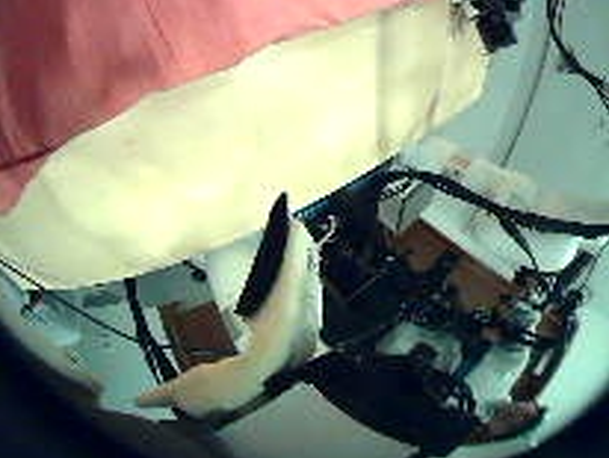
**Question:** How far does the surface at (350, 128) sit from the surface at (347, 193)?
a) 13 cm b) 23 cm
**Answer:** b

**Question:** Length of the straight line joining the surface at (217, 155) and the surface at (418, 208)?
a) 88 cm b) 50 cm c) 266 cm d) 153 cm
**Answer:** d

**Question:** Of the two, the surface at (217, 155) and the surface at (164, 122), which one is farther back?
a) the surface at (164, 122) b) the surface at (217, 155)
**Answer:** b

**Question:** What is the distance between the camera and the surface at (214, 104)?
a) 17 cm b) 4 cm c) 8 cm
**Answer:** a

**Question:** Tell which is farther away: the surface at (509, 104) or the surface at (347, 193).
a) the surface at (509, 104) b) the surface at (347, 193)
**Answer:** a

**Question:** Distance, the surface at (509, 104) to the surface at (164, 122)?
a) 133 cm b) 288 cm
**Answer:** a

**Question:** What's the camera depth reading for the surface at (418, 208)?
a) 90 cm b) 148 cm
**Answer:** b

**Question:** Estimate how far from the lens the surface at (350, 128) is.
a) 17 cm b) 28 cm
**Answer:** b

